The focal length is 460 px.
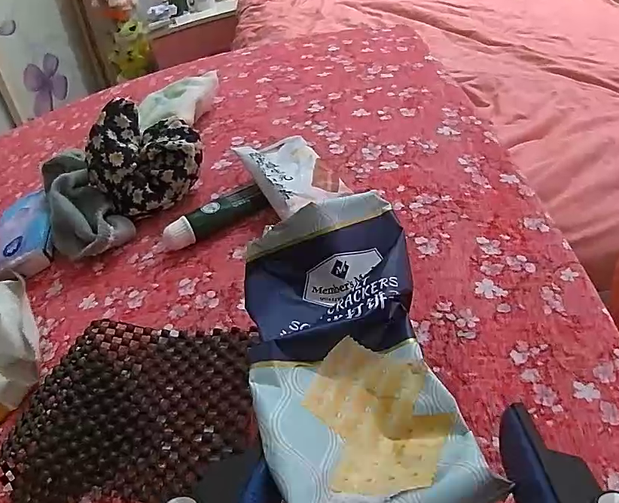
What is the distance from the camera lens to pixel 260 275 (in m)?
0.142

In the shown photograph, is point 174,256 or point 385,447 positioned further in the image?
point 174,256

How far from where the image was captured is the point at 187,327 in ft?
0.652

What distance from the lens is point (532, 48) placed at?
1006 millimetres

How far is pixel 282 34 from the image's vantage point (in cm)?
125.5

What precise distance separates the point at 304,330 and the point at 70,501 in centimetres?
12.9

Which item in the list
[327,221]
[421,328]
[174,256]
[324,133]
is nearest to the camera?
[327,221]

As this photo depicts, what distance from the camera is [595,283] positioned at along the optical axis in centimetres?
51.6

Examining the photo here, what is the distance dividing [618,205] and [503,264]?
49.4 cm

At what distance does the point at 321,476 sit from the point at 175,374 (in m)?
0.114

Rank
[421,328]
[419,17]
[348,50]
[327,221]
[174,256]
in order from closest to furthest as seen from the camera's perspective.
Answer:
[327,221], [421,328], [174,256], [348,50], [419,17]

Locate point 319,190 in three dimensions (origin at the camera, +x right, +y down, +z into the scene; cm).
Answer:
(0.5, -3.0, 22.8)

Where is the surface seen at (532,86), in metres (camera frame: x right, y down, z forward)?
(0.442, -0.357, 0.841)

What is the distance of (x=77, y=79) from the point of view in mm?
1919

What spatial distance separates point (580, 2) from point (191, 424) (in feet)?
5.915

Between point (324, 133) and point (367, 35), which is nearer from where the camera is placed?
point (324, 133)

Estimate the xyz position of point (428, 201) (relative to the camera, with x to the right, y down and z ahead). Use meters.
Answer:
(0.059, -0.026, 0.229)

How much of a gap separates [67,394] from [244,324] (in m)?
0.090

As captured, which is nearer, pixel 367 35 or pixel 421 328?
pixel 421 328

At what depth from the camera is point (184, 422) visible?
16.4 centimetres

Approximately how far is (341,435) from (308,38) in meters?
0.449

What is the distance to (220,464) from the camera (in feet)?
0.293

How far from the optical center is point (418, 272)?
19.6 centimetres
